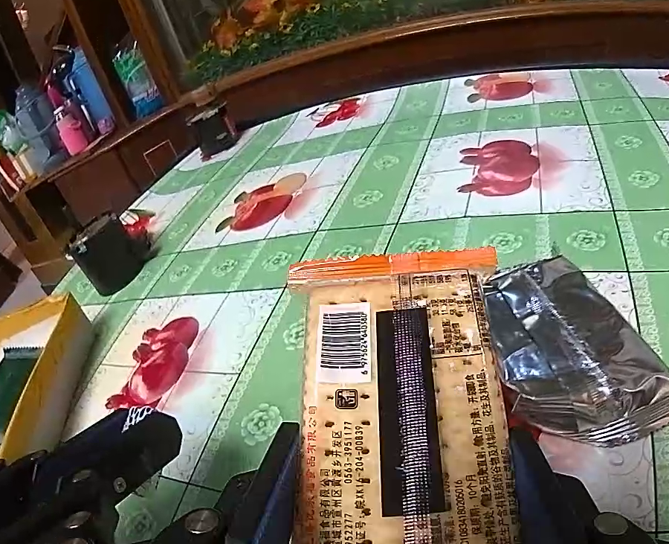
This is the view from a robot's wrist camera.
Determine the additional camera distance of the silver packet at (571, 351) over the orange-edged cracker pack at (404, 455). Approx. 4.7cm
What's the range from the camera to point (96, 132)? Approx. 148.0cm
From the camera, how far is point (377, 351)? Approx. 12.3cm
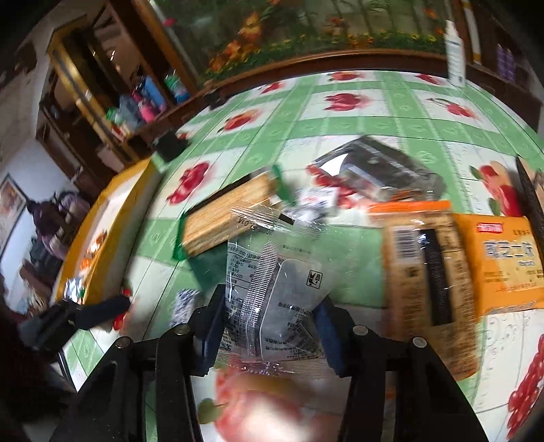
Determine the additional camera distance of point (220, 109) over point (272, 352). Approx. 39.8cm
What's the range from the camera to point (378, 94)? Approx. 26.8cm
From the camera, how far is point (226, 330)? Approx. 10.1cm
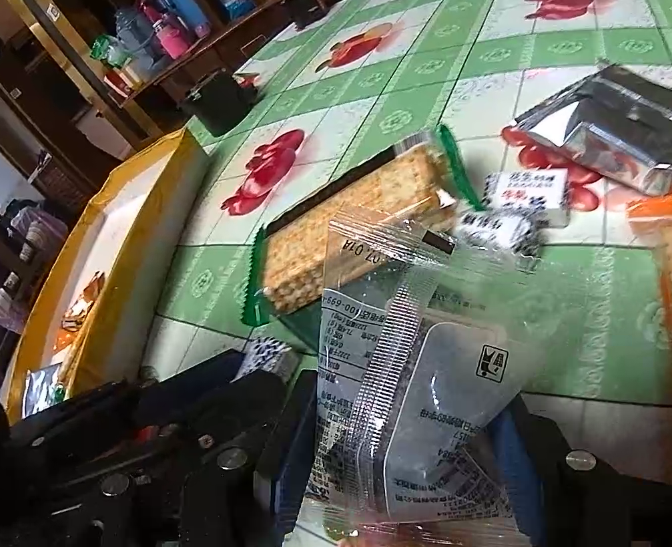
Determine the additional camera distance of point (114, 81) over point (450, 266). Approx. 158.8cm
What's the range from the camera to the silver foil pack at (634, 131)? Approx. 11.5cm
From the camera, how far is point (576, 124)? Approx. 13.2cm
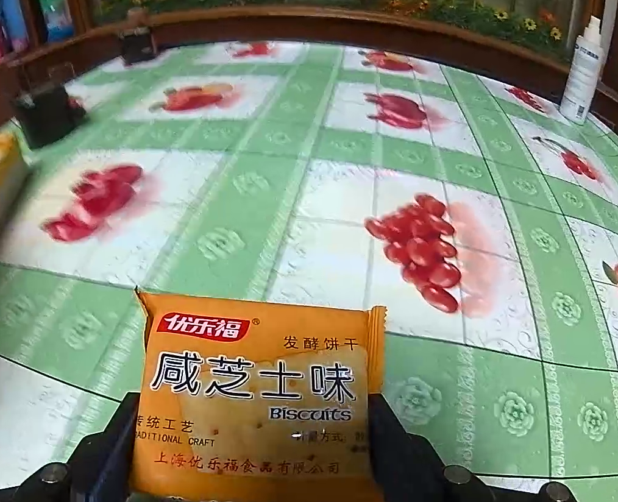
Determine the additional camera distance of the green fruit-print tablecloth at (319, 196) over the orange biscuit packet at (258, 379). Approx. 13.0cm
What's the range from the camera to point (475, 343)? Approx. 15.8cm
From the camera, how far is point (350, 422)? Approx. 9.8cm
